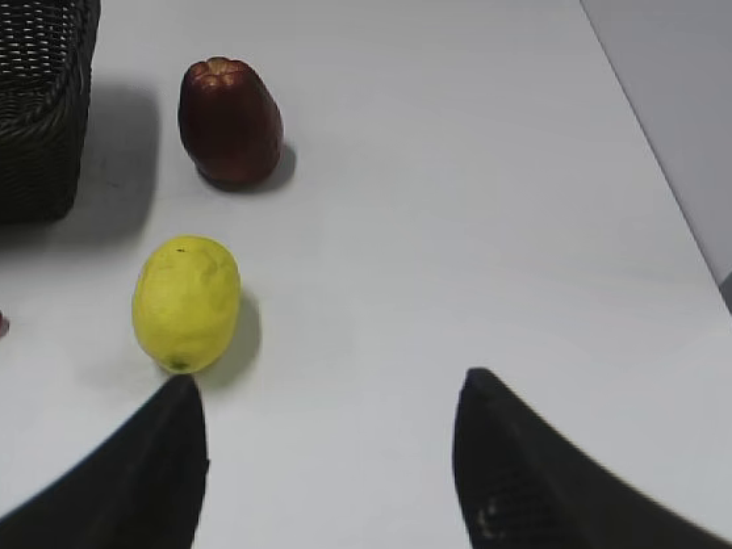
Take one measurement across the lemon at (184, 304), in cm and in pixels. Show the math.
Physical span ≈ 5.2 cm
Endpoints: (132, 304), (239, 304)
Span in the image = 239 - 132 = 107 px
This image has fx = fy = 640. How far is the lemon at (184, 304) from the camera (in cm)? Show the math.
Distance from the camera = focal length * physical span / span in the image = 640 * 5.2 / 107 = 31.1 cm
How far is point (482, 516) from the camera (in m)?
0.105
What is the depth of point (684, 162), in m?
0.431
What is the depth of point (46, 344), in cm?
35.4
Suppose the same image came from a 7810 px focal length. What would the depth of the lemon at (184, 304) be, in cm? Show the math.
Distance from the camera = focal length * physical span / span in the image = 7810 * 5.2 / 107 = 379.6 cm
